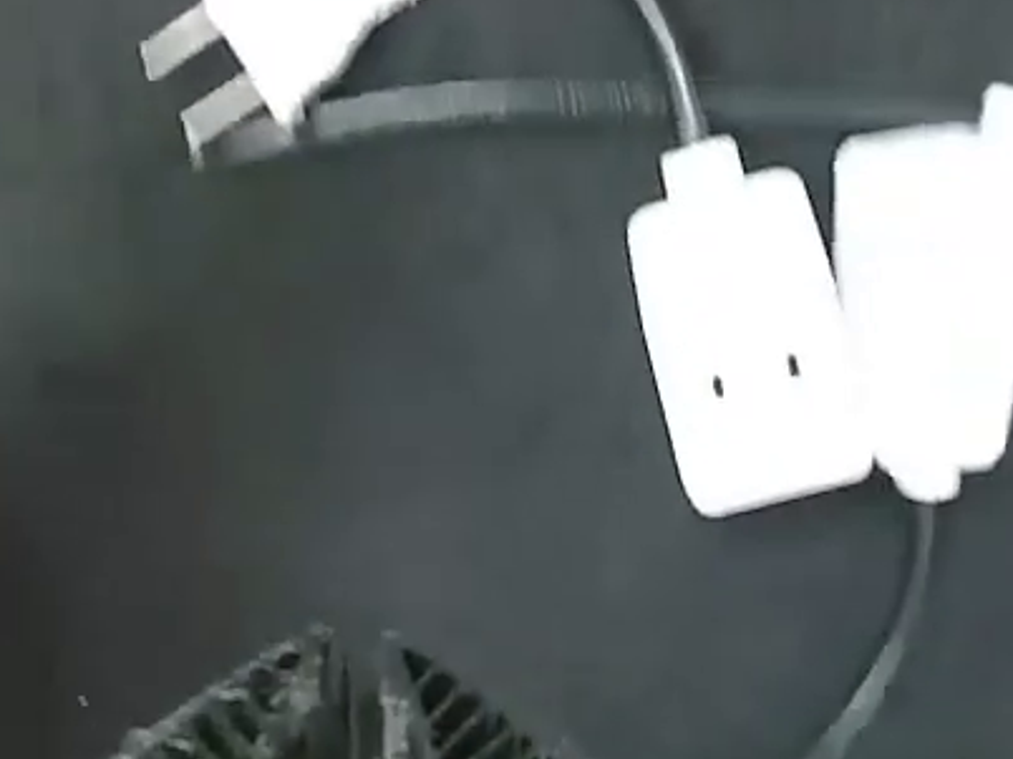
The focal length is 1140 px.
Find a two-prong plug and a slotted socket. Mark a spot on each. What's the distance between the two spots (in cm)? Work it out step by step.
Two-prong plug: pixel (303, 8), depth ≈ 18.2 cm
Slotted socket: pixel (744, 361), depth ≈ 18.2 cm
Difference across the image ≈ 9.0 cm
Depth difference = 18.2 − 18.2 = 0.0 cm
Total distance = √(difference across the image² + depth difference²) = √(9.0² + 0.0²) = 9.0 cm
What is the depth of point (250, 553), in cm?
22.4
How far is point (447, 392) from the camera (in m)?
0.210
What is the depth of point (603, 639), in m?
0.223
